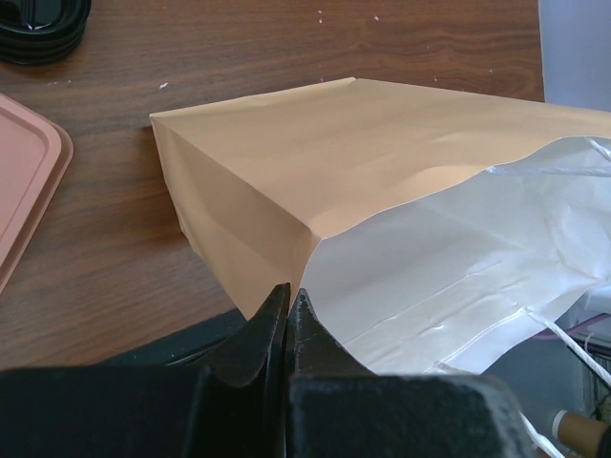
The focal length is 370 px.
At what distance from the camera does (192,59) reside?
35.0 centimetres

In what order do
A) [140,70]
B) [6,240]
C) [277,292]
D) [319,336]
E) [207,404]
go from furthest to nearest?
[140,70], [6,240], [277,292], [319,336], [207,404]

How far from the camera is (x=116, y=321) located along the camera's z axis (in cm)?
33.4

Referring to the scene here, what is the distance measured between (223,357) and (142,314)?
0.303 m

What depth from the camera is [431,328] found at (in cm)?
24.8

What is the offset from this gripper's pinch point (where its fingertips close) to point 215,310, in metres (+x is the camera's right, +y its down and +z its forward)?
(-0.091, 0.056, 0.233)

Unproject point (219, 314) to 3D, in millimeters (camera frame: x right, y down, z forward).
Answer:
(-95, 85, 383)

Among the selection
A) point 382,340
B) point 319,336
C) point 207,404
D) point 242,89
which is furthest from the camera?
point 242,89

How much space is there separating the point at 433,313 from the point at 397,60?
35.6 centimetres

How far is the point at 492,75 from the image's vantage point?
1.898ft

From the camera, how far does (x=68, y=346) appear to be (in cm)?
31.7

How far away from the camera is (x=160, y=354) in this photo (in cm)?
35.7

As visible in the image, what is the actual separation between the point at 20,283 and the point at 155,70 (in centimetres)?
21.3

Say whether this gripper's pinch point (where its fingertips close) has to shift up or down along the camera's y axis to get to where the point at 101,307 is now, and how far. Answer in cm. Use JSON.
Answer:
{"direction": "down", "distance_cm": 4.3}

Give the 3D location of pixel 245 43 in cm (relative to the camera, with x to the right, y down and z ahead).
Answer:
(-6.7, -19.1, 37.5)

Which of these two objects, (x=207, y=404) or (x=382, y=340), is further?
(x=382, y=340)

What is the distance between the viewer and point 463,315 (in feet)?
0.845

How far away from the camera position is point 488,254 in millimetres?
276

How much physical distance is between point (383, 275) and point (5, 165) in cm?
28.7

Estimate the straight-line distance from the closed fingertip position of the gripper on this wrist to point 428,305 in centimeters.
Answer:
14.6

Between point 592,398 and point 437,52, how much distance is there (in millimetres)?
847

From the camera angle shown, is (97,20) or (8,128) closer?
(8,128)

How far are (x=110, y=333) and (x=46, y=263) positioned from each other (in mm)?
80

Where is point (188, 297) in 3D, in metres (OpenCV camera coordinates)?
(-0.121, 0.064, 0.366)

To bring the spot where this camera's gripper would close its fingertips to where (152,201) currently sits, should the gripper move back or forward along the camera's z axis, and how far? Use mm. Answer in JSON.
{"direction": "forward", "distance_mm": 194}

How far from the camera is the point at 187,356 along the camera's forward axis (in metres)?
0.370
